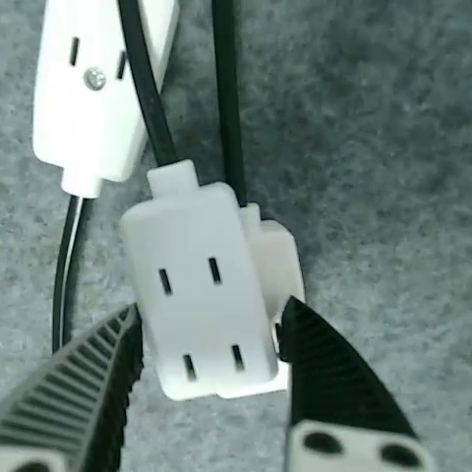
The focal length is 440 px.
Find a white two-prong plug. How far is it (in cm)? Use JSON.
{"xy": [215, 269], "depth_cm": 10.8}
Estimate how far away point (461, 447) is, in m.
0.160
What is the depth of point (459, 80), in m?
0.122
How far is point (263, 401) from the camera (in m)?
0.158
